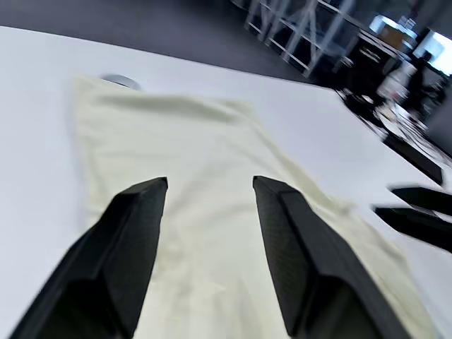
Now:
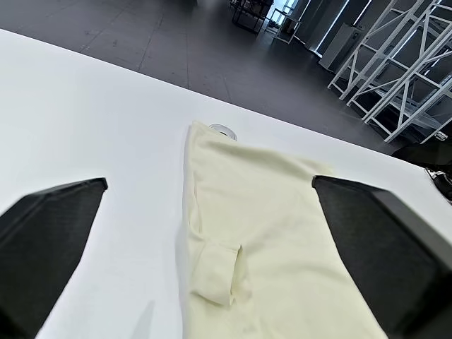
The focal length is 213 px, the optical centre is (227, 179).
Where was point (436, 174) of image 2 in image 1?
[346, 95]
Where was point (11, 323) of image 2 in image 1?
on the gripper
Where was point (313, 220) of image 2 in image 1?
[240, 161]
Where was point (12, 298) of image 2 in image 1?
on the gripper
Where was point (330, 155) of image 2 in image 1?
[250, 93]
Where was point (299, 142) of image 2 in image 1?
[215, 83]
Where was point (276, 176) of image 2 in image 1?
[196, 124]
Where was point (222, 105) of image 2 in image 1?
[111, 50]
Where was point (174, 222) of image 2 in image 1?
[68, 202]
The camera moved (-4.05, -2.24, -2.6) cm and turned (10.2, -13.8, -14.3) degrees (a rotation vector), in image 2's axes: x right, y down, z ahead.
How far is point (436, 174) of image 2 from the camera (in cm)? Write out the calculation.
Same point in image 1: (346, 95)
Lens distortion: small
With the camera's turn undone = (346, 95) rotated by (-10.2, 13.8, 14.3) degrees = (434, 167)
Shift in y = 167 − 174 = -7 px, too small to triangulate
Depth by eye ≈ 72.2 cm
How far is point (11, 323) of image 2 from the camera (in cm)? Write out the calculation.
Same point in image 1: it moves with the camera, so can't triangulate
Depth by eye ≈ 5.0 cm
